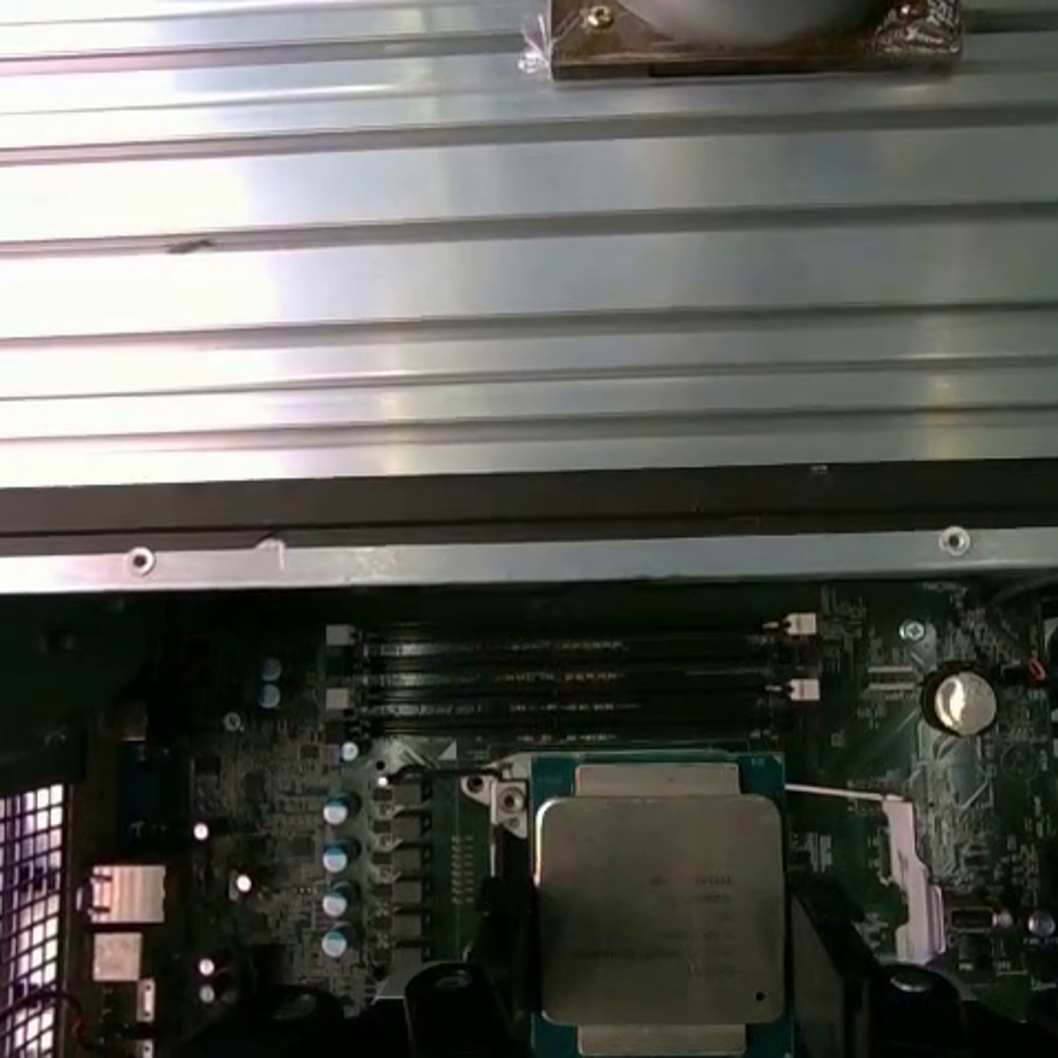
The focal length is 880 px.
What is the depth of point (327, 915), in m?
0.285
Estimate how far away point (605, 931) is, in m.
0.146
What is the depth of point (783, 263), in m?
0.325
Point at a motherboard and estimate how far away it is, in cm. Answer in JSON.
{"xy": [364, 739], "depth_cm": 28.5}
